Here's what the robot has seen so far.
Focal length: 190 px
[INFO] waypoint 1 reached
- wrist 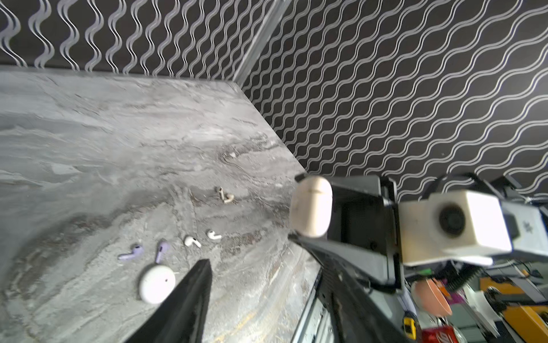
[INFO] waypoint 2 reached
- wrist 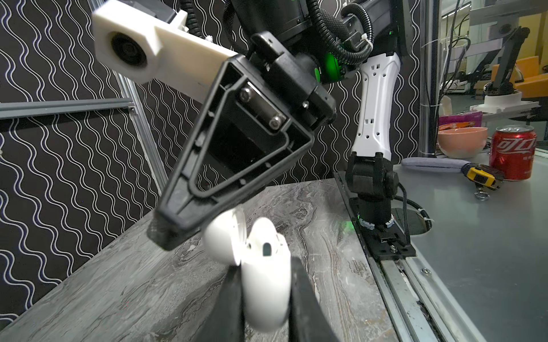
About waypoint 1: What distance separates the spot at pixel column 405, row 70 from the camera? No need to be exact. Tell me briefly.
0.58 m, roughly.

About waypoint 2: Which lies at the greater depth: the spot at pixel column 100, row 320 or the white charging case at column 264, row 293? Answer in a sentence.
The spot at pixel column 100, row 320 lies farther out.

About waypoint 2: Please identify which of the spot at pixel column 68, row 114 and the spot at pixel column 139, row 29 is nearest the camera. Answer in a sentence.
The spot at pixel column 139, row 29 is in front.

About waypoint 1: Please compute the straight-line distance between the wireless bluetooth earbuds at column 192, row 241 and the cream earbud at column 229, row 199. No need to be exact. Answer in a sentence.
It comes to 0.14 m.

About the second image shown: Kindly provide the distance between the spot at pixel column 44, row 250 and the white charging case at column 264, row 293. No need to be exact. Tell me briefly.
0.72 m or so.

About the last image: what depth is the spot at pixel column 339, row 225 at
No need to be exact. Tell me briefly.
0.45 m, roughly.

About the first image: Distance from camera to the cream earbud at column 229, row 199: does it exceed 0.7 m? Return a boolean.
False

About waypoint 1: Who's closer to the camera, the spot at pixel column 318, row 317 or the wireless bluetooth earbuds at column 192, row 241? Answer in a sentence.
It's the wireless bluetooth earbuds at column 192, row 241.

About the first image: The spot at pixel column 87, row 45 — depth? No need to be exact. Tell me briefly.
About 0.44 m from the camera.

